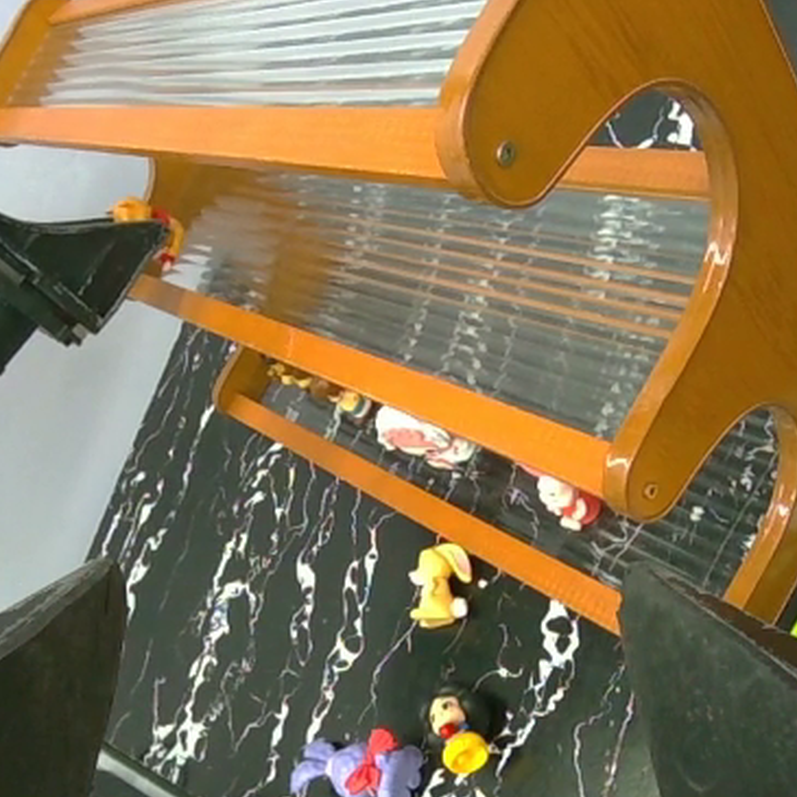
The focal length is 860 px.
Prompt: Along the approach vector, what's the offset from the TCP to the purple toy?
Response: 3.9 inches.

